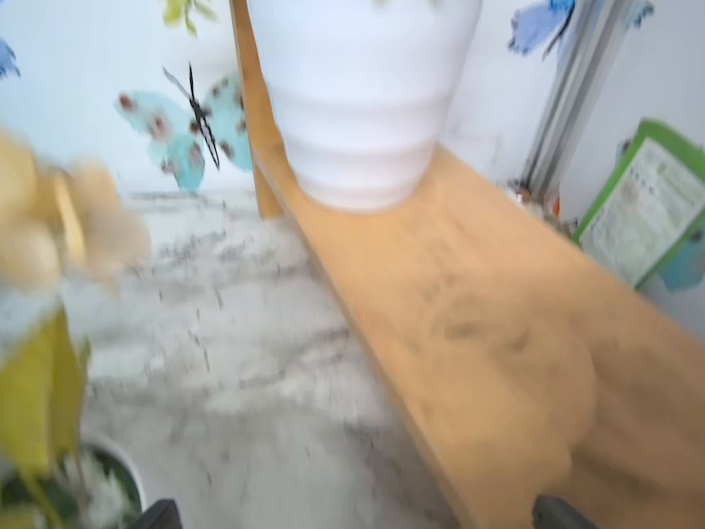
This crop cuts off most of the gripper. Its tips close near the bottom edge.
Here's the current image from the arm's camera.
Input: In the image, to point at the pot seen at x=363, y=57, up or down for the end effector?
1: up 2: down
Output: 1
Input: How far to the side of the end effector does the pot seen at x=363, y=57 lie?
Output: right by 0.5 cm
